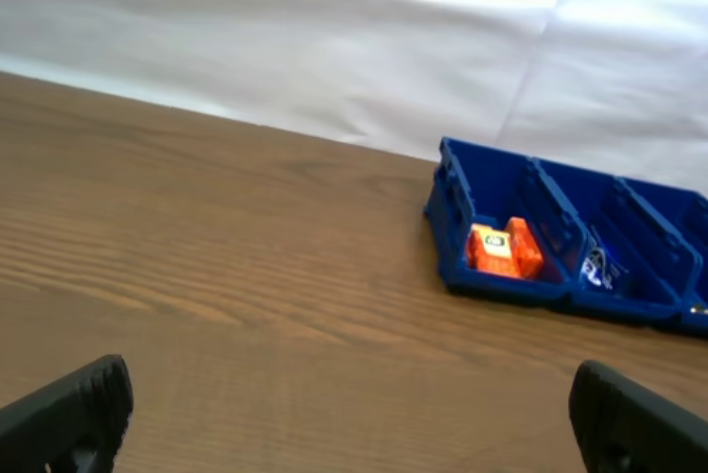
Compute the distance along the gripper's forward axis from the finger tips to the blue three-compartment tray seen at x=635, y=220.
33.7 centimetres

